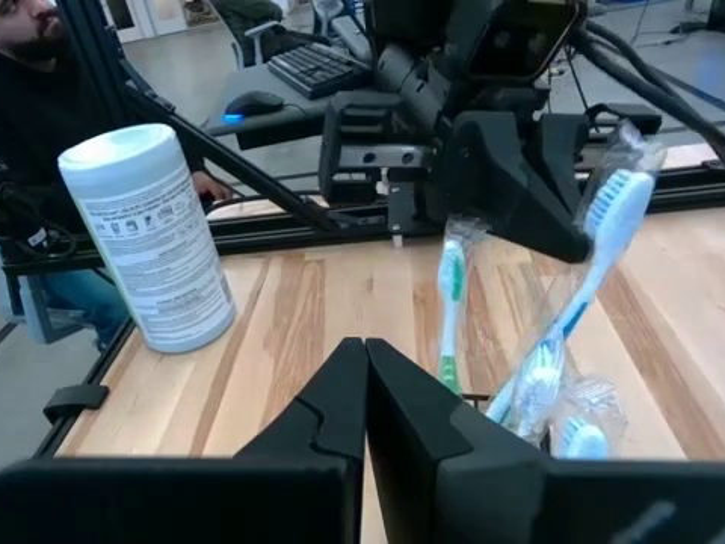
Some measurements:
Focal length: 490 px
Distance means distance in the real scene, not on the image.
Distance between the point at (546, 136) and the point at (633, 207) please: 2.8 inches
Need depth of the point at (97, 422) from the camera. 16.9 inches
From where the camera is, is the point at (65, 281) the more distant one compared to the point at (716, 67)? no
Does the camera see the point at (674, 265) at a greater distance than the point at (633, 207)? yes
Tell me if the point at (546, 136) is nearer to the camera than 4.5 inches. no
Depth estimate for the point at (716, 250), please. 20.8 inches
